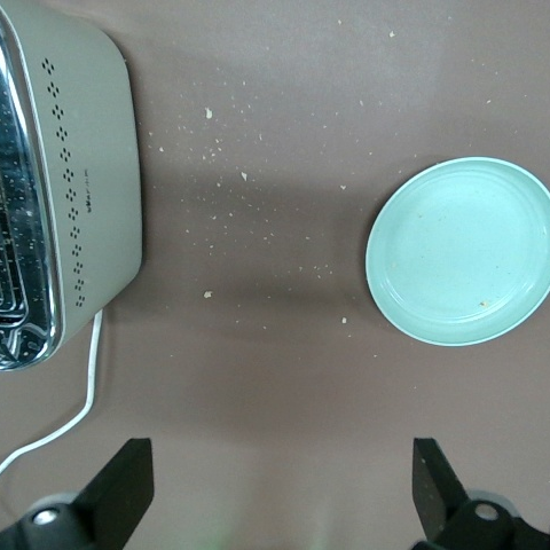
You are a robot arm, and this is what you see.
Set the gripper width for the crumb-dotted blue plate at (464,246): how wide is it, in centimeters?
20.2 centimeters wide.
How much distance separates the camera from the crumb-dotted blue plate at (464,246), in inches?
I'd say 18.2 inches.
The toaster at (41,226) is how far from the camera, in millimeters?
About 274 millimeters from the camera.
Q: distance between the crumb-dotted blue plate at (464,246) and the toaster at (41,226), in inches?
Around 14.9 inches, point to point.
